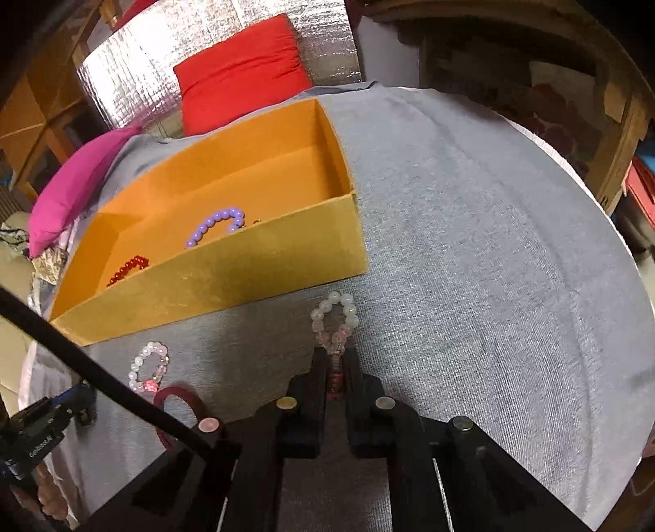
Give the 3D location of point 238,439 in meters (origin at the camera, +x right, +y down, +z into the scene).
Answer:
(-0.029, 0.047, 0.064)

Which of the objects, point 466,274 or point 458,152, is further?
point 458,152

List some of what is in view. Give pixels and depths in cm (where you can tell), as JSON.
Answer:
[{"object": "orange box", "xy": [229, 278], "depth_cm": 13.6}, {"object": "cable", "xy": [102, 377]}, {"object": "pale bead bracelet", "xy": [336, 323]}]

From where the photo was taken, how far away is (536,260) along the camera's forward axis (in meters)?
0.134

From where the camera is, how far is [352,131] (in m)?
0.270

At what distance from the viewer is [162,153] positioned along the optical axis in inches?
17.17

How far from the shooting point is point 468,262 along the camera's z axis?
14.7 centimetres

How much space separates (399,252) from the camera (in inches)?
6.42

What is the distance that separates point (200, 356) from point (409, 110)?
1.203 feet

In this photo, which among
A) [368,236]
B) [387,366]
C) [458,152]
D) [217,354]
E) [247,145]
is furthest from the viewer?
[247,145]

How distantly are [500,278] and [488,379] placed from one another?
66 millimetres

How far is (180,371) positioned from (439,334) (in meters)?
0.169

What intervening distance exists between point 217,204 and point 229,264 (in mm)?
151

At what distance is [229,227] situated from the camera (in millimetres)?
192

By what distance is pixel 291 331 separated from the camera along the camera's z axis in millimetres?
147

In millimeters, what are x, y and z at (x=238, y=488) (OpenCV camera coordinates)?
(-22, 47, 42)

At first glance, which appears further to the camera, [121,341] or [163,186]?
[163,186]

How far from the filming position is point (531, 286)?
127mm
